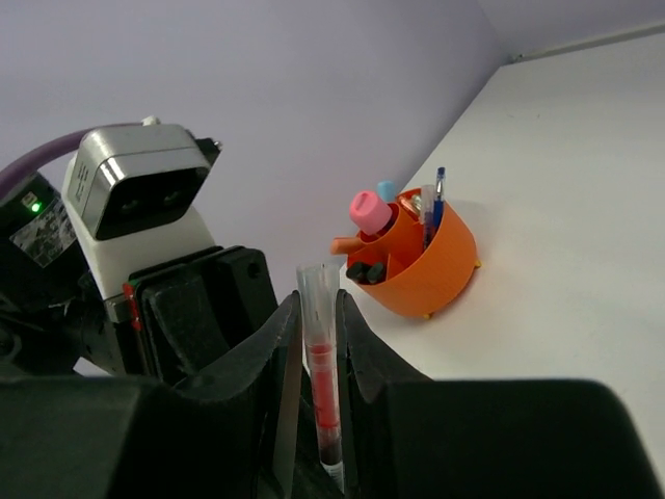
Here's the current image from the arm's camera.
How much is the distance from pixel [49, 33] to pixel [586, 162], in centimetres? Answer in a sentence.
The distance is about 67.8 centimeters.

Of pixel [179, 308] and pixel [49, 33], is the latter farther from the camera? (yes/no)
yes

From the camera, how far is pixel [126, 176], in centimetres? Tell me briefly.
Looks like 13.9 centimeters.

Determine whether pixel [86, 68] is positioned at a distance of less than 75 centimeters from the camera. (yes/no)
yes

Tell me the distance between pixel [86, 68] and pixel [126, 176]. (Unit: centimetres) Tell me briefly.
About 52.2 centimeters apart.

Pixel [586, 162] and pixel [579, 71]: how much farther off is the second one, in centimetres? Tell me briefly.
Something like 11.0 centimeters.

